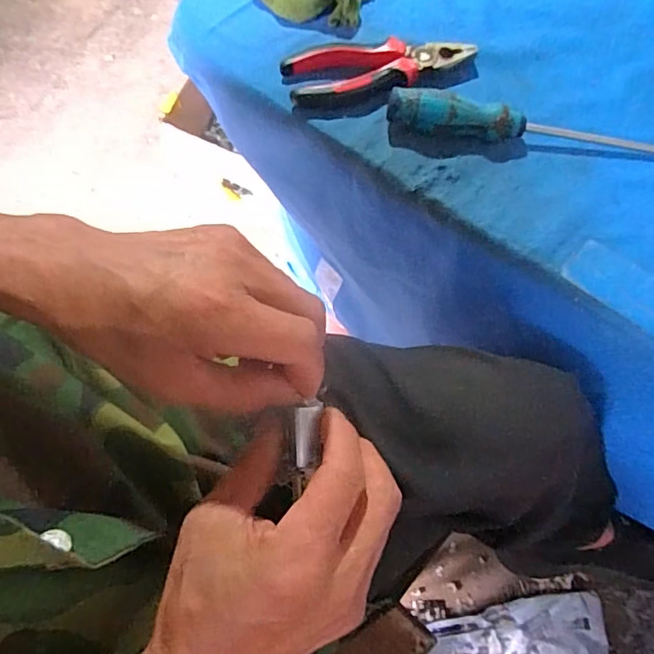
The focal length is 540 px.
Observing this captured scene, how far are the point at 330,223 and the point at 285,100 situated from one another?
12.2cm

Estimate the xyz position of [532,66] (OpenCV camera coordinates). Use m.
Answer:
(0.177, -0.224, 0.476)

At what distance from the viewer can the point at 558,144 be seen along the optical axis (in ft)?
1.436

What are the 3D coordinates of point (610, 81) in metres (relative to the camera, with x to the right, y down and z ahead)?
(0.241, -0.208, 0.469)

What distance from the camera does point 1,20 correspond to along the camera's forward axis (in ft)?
4.566

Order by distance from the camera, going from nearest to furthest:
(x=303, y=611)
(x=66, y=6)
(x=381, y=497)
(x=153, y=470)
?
(x=303, y=611) < (x=381, y=497) < (x=153, y=470) < (x=66, y=6)

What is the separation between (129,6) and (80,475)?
148.0cm

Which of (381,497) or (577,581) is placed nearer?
(381,497)

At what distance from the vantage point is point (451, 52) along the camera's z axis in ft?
1.511

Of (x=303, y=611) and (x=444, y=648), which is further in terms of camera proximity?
(x=444, y=648)

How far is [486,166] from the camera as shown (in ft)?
1.419

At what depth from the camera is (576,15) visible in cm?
49.9

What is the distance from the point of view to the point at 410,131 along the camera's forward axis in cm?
43.4

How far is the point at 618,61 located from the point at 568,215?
0.566 ft

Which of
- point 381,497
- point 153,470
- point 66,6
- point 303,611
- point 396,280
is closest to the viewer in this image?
point 303,611

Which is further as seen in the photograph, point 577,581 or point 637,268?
point 577,581

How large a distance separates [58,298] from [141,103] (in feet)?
3.912

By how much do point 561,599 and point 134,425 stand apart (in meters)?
0.811

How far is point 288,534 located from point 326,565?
0.067ft

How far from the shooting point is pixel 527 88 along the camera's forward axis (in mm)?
467

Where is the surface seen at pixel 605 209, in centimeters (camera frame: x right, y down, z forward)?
(21.3, -9.0, 42.0)

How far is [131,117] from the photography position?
125.9 cm

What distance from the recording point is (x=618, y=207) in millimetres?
421
